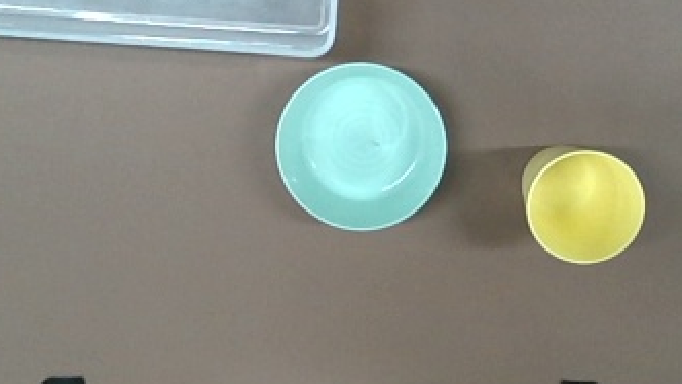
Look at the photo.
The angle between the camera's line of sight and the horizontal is 78°.
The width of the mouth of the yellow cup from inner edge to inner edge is 2.7 in.
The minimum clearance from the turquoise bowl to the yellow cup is 2.1 in.
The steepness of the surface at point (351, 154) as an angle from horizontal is 1°.
